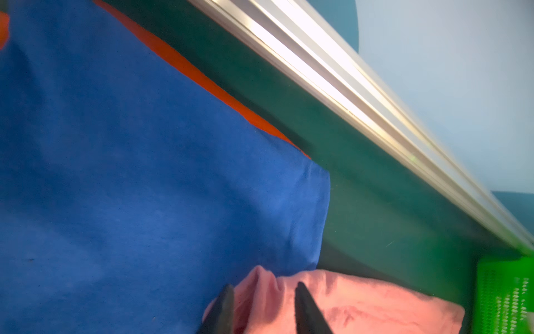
Query: Work out how much the end effector should move sideways and vertically to point at the folded royal blue t-shirt at (116, 173).
Result: 88 mm to the left; 38 mm up
Query: Along the tool's pointing axis, how far past the tip is the folded royal blue t-shirt at (116, 173)?
Result: Roughly 41 mm
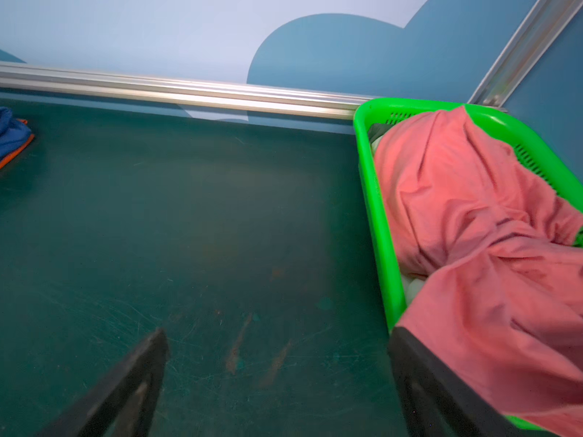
Query: Along the tool's pointing axis, how far past the tip is the crumpled salmon-pink t-shirt at (471, 227)?
Result: Roughly 170 mm
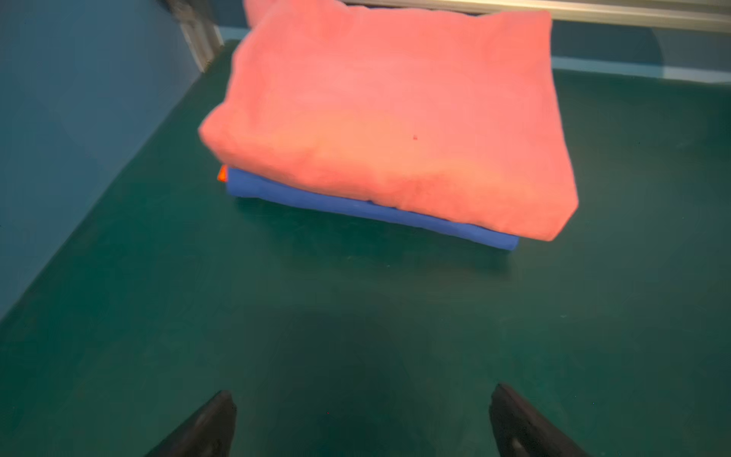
Query: Along the tool's pointing axis, how far past the tip is the folded salmon-pink t-shirt at (387, 118)?
Result: Roughly 114 mm
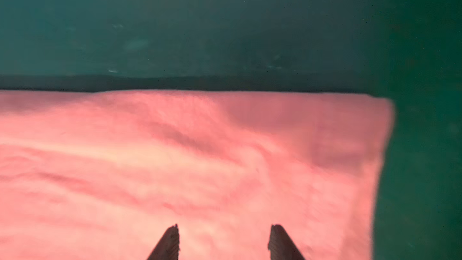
Query: Along the tool's pointing axis, how far past the tip is the pink shirt at (111, 170)?
Result: Roughly 46 mm
